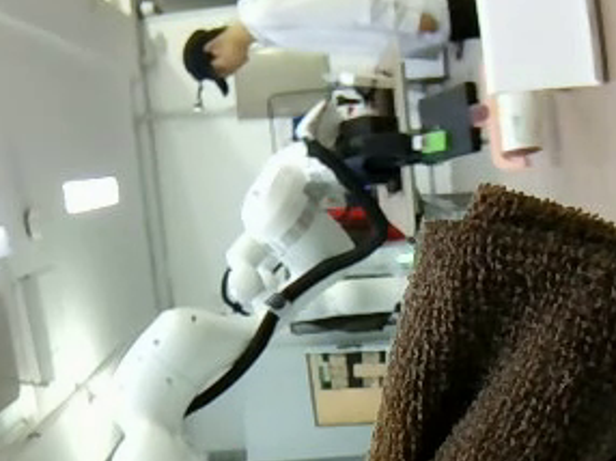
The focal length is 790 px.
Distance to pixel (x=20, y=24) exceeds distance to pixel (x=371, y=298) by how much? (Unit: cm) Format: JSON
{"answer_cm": 129}
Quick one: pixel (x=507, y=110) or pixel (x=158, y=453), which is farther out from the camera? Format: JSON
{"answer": "pixel (x=158, y=453)"}
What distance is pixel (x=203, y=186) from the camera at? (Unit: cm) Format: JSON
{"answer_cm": 629}
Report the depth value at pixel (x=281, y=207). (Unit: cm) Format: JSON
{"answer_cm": 105}
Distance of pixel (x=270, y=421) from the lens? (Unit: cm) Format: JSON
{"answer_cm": 589}
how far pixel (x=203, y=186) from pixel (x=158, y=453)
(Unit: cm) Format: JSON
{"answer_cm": 540}
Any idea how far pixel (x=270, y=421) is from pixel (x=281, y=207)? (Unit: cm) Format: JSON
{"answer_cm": 507}
